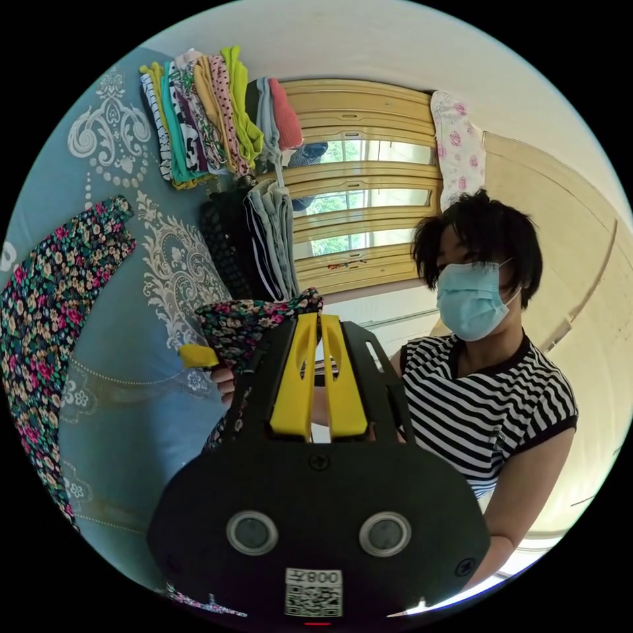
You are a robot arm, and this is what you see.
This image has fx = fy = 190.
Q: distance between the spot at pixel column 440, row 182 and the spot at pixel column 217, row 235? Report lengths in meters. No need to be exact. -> 1.9 meters
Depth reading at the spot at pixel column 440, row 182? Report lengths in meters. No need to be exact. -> 1.2 meters
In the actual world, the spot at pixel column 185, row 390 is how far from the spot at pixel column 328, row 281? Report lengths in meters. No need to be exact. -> 2.0 meters
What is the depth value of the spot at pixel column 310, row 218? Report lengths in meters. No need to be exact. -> 1.5 meters
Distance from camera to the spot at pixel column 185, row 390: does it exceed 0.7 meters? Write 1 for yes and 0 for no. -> 0
